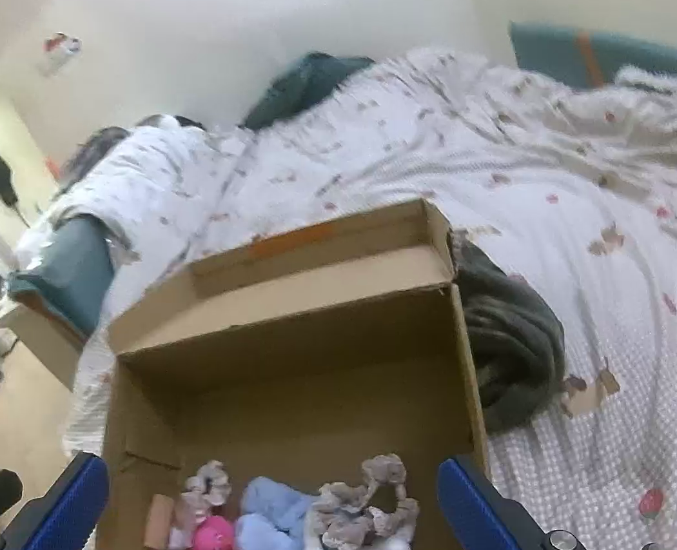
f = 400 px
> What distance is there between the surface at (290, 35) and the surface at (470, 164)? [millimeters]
1103mm
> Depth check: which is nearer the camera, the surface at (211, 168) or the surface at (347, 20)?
the surface at (211, 168)
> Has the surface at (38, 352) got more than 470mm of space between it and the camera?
yes
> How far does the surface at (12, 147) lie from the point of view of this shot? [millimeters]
2454mm
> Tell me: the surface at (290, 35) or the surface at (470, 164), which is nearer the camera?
the surface at (470, 164)
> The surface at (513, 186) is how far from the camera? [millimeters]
611mm
